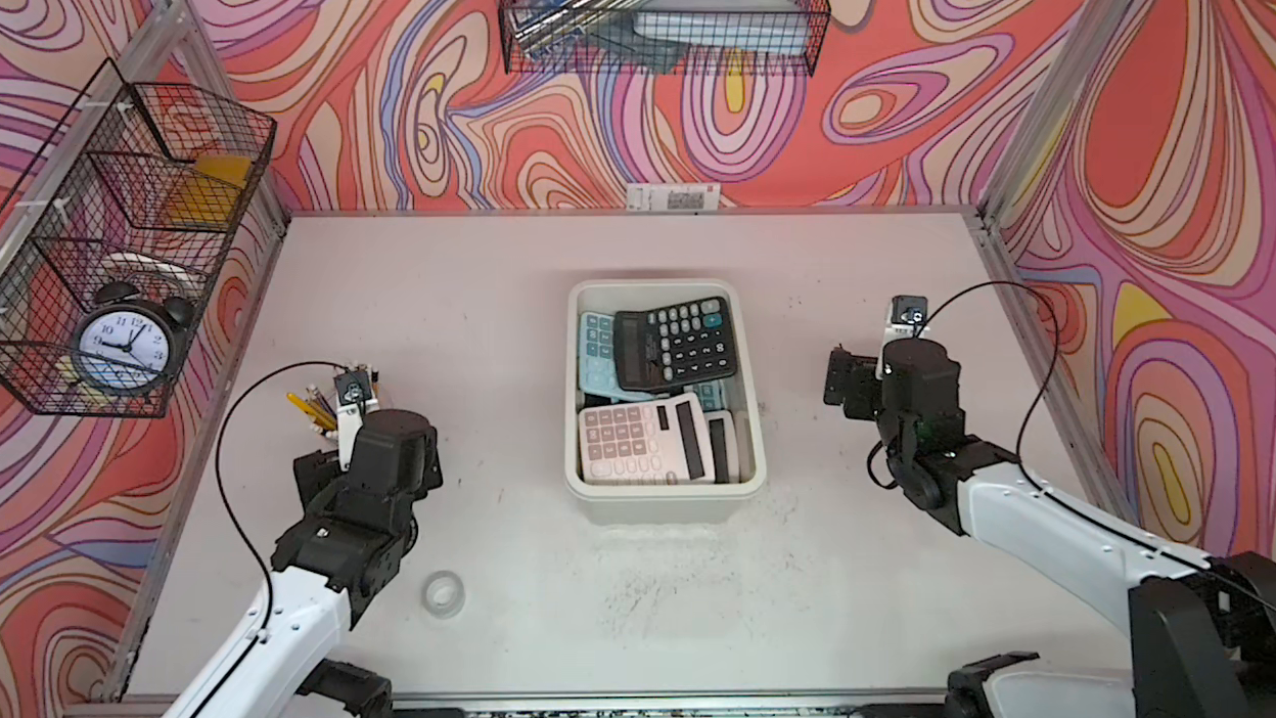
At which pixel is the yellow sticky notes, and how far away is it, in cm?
(209, 194), 79.9 cm
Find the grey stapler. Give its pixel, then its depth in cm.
(743, 18), 89.8 cm
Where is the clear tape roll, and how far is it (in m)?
(442, 591), 0.849 m
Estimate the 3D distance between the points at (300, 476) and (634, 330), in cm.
42.6
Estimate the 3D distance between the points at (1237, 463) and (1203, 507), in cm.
7.6
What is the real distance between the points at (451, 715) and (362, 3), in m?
0.857
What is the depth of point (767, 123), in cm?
114.5
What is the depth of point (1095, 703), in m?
0.525
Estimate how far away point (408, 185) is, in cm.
122.7
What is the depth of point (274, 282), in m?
1.156
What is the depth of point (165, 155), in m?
0.902
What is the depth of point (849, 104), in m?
1.122
